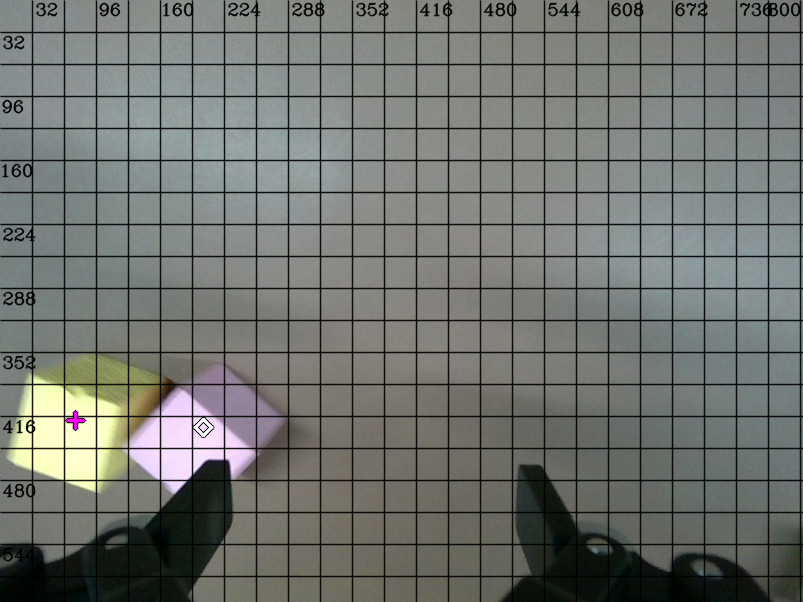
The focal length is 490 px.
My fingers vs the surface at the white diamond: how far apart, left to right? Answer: Left by 11.6 centimetres
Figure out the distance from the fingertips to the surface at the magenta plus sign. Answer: 24.5 centimetres
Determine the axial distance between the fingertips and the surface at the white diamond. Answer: 13.6 centimetres
